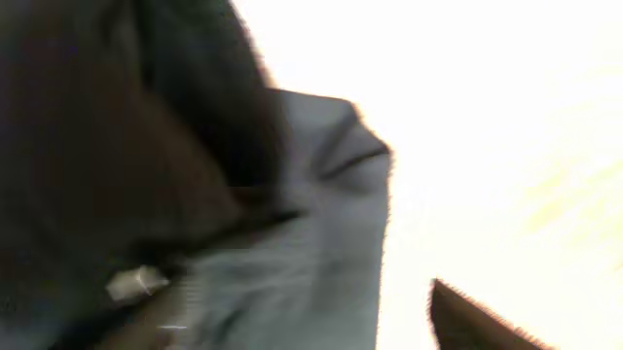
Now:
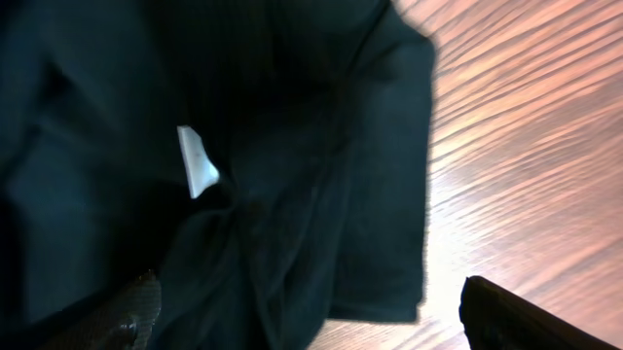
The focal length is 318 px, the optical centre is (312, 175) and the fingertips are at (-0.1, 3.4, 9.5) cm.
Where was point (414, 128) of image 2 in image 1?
[376, 238]
